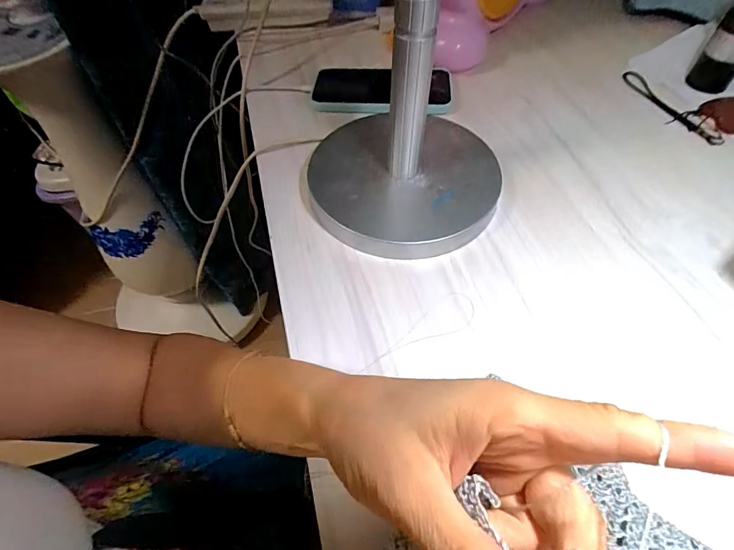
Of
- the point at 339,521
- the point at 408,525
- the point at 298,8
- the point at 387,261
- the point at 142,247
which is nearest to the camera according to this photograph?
the point at 408,525

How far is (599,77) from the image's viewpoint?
0.56m

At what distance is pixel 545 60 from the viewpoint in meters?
0.57

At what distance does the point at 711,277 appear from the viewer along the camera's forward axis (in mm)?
348

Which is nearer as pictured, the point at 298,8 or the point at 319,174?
the point at 319,174

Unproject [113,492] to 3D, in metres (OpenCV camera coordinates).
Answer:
(-0.253, 0.215, 0.417)

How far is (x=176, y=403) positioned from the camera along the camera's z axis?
0.27 m

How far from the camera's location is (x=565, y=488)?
14.2 centimetres

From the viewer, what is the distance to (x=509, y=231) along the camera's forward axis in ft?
1.22

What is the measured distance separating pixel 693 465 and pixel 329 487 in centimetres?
18.8

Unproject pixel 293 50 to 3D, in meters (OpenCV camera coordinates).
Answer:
(-0.104, -0.314, 0.568)

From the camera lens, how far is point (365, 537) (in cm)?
23.9

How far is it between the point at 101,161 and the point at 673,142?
88.9cm

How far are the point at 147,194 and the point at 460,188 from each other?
692mm

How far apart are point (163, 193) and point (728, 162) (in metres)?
0.87

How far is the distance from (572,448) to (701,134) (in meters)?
0.47

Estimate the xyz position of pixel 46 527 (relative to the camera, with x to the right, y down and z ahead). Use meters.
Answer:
(-0.187, 0.147, 0.244)

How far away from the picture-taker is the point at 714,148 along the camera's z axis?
0.43m

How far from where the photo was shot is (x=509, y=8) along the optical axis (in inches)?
22.90

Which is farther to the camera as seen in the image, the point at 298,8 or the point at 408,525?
the point at 298,8

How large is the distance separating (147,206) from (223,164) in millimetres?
219

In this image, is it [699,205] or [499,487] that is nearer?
[499,487]

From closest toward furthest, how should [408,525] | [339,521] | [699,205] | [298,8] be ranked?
[408,525] < [339,521] < [699,205] < [298,8]
